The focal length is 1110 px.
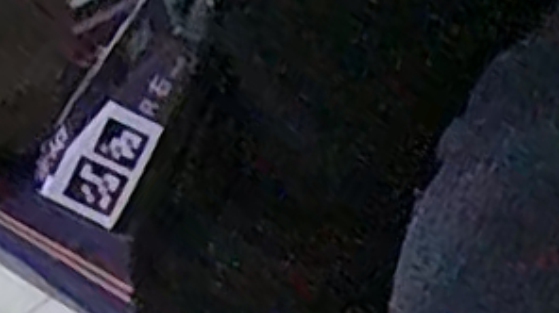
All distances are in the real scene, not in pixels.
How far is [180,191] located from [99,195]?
2.4cm

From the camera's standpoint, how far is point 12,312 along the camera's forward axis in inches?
33.01

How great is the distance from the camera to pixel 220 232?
13.10 inches

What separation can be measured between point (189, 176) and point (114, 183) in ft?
0.072

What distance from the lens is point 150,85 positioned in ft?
1.014

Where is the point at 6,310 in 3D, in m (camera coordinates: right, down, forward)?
(-0.203, 0.114, 0.836)

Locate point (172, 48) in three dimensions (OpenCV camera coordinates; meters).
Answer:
(-0.030, -0.030, 0.307)

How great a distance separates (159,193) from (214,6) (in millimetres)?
58

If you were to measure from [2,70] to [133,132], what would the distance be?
673 millimetres

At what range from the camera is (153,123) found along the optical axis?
313mm

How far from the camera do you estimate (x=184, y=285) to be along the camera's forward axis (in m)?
0.342

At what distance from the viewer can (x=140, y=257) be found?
335mm

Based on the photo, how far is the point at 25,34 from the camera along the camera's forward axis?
3.113 feet

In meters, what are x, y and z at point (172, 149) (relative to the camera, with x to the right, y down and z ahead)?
(-0.030, -0.002, 0.318)

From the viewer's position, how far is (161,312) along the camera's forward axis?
1.142ft

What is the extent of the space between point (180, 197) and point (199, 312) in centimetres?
4.1

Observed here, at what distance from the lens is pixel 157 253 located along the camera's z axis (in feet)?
1.103
